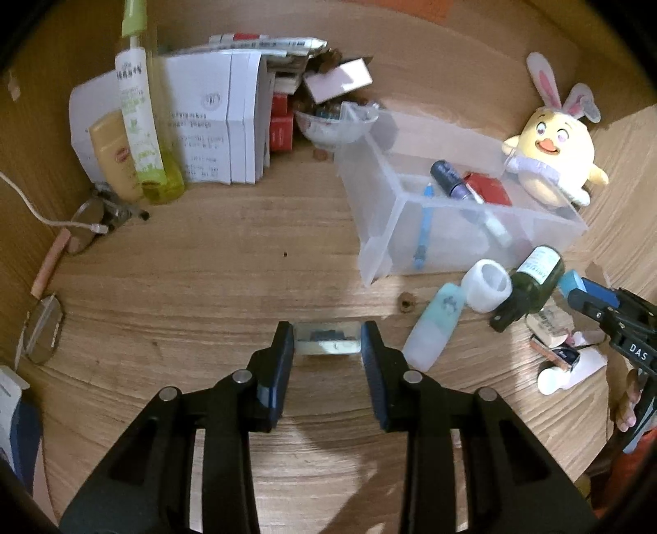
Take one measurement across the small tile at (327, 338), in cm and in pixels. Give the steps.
Physical span ≈ 1.9 cm
Endpoints: (327, 321), (328, 355)
Apparent span = √((328 - 327)² + (355 - 321)²) = 34 px
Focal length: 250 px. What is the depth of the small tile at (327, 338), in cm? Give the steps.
Distance = focal length · physical span / apparent span = 250 · 1.9 / 34 = 14.0 cm
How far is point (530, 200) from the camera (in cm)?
25.5
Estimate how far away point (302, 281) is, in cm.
17.5
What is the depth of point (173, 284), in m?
0.159
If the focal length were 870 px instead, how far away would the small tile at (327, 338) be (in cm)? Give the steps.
Distance = focal length · physical span / apparent span = 870 · 1.9 / 34 = 48.6 cm
